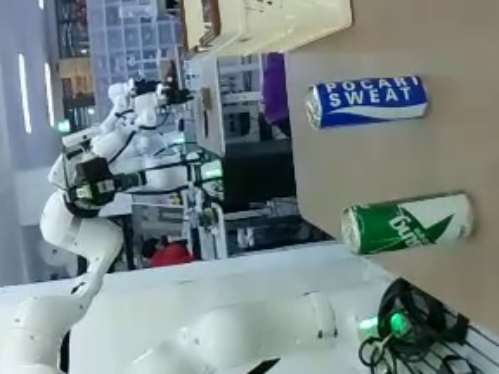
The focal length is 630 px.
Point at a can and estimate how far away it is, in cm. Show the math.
Location: (371, 99)
Edge pixels: (306, 107), (427, 95)
Size in the image = √((427 − 306)² + (107 − 95)²) = 122 px
Physical size ≈ 14.1 cm
Distance from the camera = focal length × physical size / size in the image = 630 × 14.1 / 122 = 72.8 cm
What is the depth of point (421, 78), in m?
0.699
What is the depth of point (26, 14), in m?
5.979
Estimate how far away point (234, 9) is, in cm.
83.4
